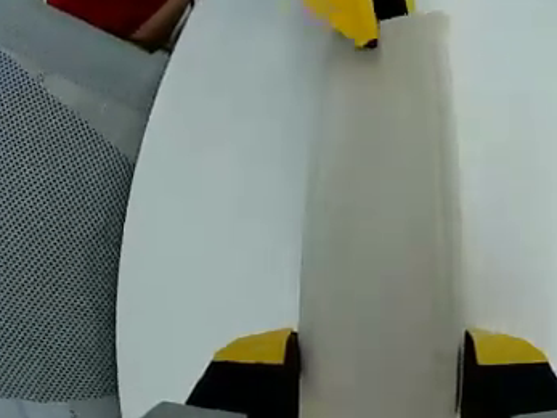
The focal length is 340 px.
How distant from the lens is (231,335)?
0.17 m

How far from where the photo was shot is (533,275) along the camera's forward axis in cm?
10.3

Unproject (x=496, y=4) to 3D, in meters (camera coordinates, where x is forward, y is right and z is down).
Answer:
(0.137, 0.116, -0.118)

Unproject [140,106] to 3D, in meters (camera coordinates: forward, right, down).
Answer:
(0.265, -0.122, -0.081)

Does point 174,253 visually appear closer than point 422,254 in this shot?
No

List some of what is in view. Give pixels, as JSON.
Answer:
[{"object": "grey mesh chair", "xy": [2, 209]}]

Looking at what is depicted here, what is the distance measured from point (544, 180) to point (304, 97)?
0.429 feet

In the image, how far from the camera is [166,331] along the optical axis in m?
0.19

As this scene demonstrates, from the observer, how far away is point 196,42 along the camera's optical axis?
257mm

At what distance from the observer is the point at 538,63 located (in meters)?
0.12

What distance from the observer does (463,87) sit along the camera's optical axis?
0.14m

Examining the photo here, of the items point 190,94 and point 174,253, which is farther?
point 190,94

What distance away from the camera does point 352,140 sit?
117 mm

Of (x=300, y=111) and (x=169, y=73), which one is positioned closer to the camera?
(x=300, y=111)

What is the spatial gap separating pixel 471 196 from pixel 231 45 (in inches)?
7.70

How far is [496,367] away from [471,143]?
0.319 feet

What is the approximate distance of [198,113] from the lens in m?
0.22

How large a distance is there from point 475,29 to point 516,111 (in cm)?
5.6
